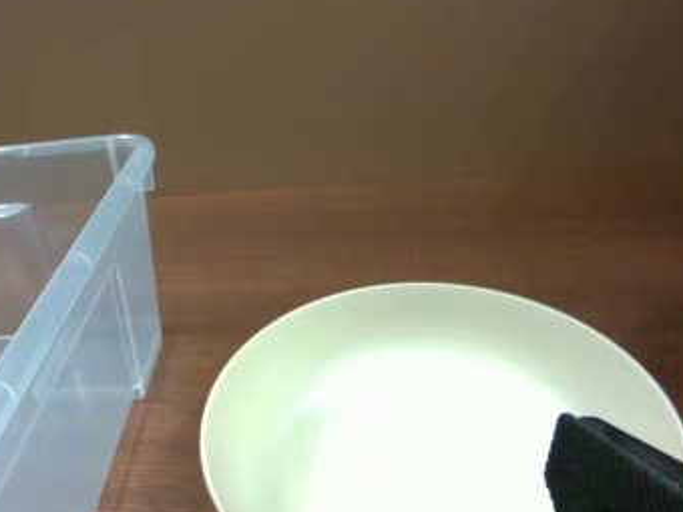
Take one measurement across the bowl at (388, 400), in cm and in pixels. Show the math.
True size ~ 20.0 cm
Edge pixels: (201, 425), (681, 425)
Size in the image = 681 - 201 = 480 px
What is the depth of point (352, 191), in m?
0.604
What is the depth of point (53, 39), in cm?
59.5
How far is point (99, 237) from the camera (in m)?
0.297
